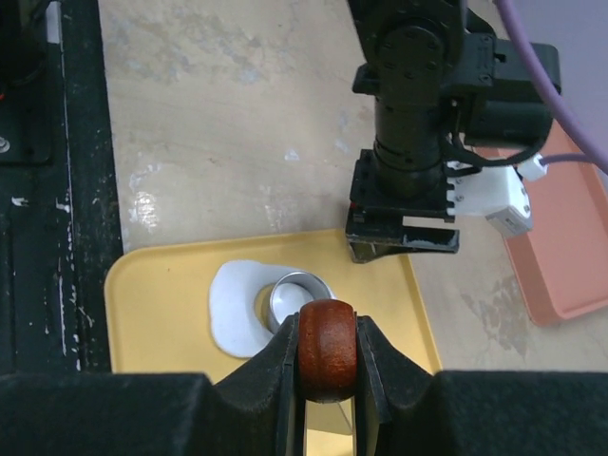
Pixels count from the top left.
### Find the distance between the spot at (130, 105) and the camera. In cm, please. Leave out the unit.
42.1

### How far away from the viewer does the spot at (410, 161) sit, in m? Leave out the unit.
0.311

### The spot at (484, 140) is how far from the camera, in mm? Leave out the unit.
279

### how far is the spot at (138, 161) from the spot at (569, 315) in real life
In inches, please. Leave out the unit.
21.1

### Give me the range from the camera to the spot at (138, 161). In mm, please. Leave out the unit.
404

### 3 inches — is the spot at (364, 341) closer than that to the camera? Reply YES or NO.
NO.

